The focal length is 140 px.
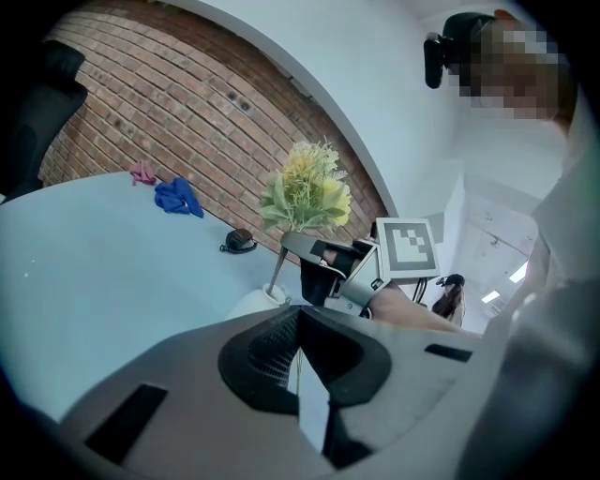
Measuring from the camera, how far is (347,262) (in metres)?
0.152

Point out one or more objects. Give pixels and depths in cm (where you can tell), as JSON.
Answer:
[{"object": "stem", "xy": [276, 271]}, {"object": "flowers", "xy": [305, 192], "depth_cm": 18.8}, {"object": "vase", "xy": [254, 301], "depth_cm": 17.9}]

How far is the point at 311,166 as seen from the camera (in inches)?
7.11

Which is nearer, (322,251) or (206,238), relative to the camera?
(322,251)

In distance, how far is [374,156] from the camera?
1.871 feet

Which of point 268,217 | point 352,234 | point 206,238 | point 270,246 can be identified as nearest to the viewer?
point 268,217

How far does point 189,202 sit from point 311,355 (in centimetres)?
54.1

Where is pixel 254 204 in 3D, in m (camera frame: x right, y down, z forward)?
(-0.200, -0.146, 0.608)

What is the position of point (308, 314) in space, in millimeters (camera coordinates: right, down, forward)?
(7, 55, 92)

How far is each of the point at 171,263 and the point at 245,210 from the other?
1.360 feet

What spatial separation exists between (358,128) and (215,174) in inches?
24.73

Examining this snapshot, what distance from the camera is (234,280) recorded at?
1.114 feet

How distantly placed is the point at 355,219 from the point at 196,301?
888 mm

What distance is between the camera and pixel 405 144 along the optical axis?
61.1 centimetres

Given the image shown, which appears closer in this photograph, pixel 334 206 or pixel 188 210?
pixel 334 206

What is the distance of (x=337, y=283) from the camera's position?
0.174 metres

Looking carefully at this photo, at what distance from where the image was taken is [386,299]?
0.126 m

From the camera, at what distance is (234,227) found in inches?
24.19
